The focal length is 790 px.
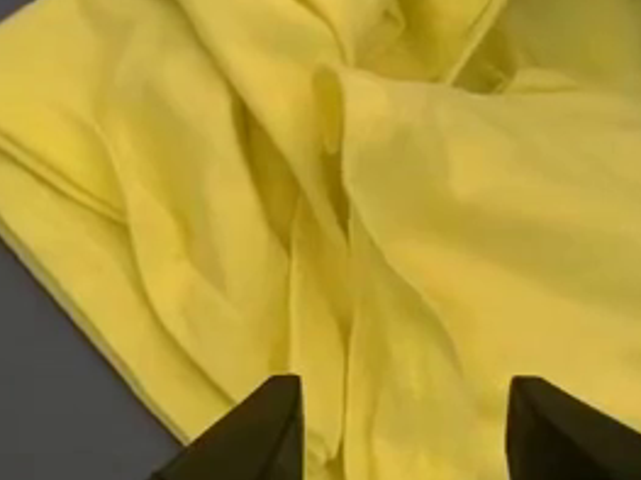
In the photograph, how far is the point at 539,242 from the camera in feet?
0.790

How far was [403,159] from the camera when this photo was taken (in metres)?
0.222

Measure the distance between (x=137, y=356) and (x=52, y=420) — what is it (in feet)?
0.088

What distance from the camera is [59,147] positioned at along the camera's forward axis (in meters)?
0.228

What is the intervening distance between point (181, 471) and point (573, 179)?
205mm

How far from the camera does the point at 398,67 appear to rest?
293 millimetres

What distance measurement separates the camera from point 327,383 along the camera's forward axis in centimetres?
22.0

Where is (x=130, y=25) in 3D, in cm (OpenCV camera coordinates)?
(-5.8, -6.6, 24.9)

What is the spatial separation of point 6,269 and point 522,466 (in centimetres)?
16.4

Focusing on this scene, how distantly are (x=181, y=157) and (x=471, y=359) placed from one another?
3.99 inches

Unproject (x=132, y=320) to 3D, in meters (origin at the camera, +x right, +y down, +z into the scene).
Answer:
(-0.051, 0.022, 0.218)

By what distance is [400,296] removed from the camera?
219mm

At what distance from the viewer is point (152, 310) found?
22.1 cm

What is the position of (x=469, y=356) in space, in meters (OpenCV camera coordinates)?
(0.043, 0.034, 0.225)

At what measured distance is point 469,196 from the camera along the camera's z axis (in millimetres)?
233

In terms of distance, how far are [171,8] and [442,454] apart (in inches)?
6.18

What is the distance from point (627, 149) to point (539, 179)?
0.048 meters

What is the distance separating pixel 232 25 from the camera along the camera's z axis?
0.779ft
